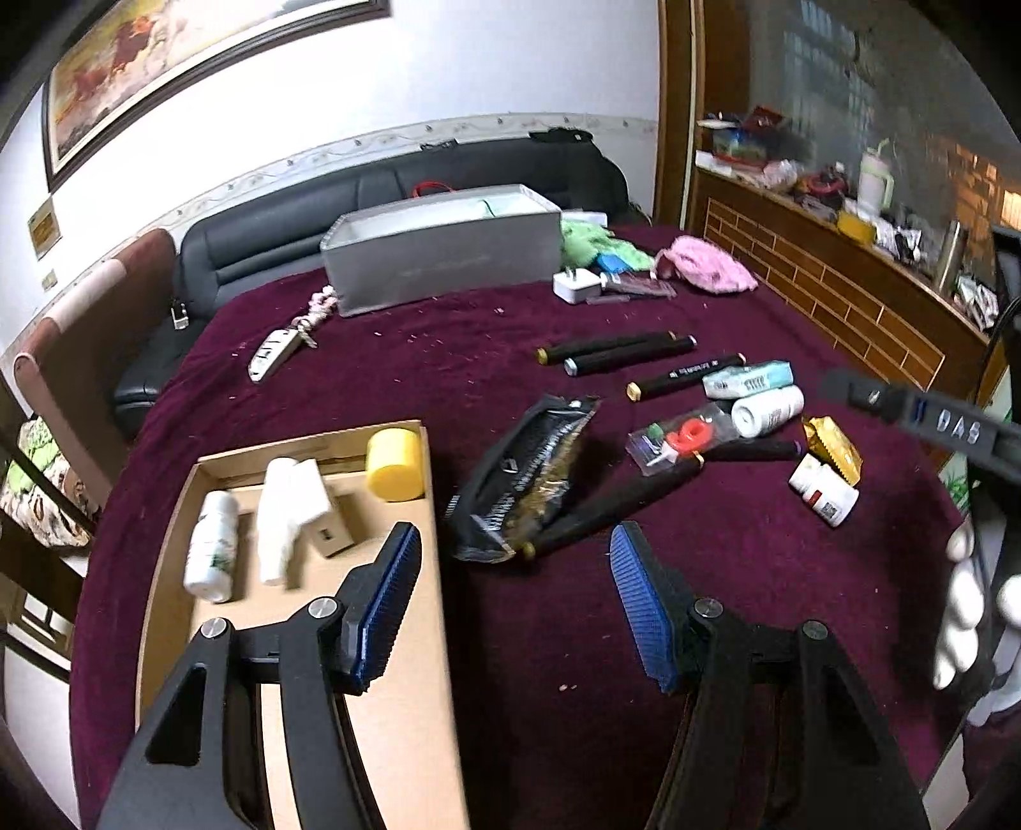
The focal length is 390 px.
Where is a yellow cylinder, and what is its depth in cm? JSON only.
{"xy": [396, 462], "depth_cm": 23.3}
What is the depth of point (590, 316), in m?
0.419
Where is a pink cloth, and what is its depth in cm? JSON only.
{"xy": [709, 262], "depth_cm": 45.5}
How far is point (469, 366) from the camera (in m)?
0.364
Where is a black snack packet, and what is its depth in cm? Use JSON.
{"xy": [524, 472], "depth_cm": 23.3}
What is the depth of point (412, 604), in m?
0.206
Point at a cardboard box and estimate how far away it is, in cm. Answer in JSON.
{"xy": [413, 686], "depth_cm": 17.1}
